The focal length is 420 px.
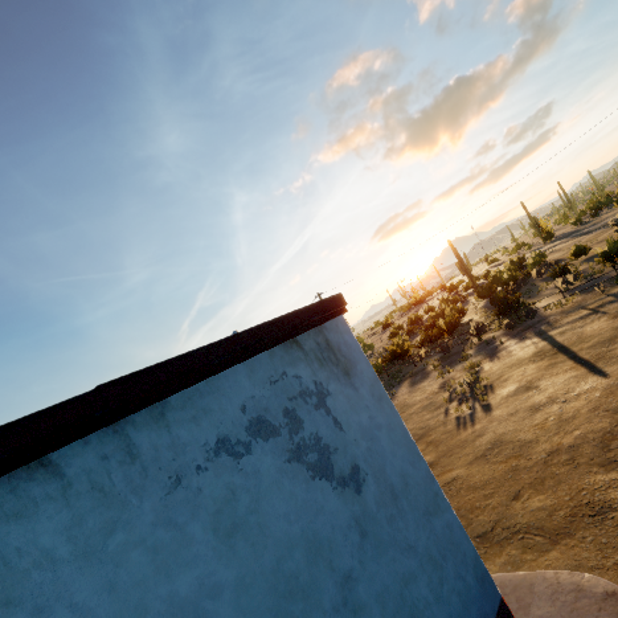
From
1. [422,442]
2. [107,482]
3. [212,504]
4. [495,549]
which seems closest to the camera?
[107,482]

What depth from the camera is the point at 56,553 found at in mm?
2477

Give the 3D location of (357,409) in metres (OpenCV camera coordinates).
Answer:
(0.57, 1.17, 4.75)

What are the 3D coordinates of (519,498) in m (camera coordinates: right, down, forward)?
(4.25, 3.85, 8.09)

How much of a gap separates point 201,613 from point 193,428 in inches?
49.4

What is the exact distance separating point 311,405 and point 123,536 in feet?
6.73

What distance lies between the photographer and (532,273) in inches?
1488

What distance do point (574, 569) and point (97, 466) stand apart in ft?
21.6

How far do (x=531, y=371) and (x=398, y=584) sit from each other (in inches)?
533

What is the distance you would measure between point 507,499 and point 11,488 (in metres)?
8.66

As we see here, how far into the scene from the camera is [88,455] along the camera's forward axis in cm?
282

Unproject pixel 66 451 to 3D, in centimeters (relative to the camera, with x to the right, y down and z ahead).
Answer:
(-153, 93, 275)

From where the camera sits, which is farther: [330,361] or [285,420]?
[330,361]

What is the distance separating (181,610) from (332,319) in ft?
10.7

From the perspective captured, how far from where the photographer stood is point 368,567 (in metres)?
3.84

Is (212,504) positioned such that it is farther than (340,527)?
No

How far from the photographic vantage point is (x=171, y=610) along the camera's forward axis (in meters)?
2.70

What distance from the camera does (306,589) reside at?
335cm

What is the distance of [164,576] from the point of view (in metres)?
2.76

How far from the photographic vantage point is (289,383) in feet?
14.0

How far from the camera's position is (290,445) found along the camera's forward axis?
12.8 feet

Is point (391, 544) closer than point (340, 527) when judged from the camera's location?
No

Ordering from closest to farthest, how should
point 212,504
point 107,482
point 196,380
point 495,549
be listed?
1. point 107,482
2. point 212,504
3. point 196,380
4. point 495,549
